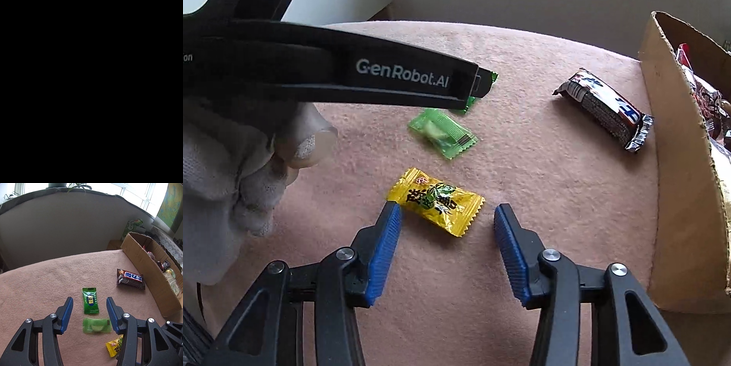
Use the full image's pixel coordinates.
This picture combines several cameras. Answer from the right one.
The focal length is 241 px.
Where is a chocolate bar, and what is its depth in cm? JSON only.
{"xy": [605, 108], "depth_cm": 13.7}
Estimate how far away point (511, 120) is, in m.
0.163
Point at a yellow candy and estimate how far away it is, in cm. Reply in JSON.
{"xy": [436, 205], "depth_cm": 12.4}
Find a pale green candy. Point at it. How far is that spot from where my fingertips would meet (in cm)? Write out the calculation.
Where the fingertips would meet: at (447, 214), depth ~ 12.9 cm
Pale green candy: at (444, 132), depth ~ 16.0 cm
Ahead = object depth - fingertip depth = 16.0 - 12.9 = 3.1 cm
Right of the fingertips ~ -0.2 cm
Down from the fingertips ~ -4.6 cm
Straight-line distance = sqrt(ahead**2 + right**2 + down**2) = sqrt(3.1**2 + (-0.2)**2 + (-4.6)**2) = 5.6 cm
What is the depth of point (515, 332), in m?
0.086
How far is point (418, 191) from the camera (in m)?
0.131
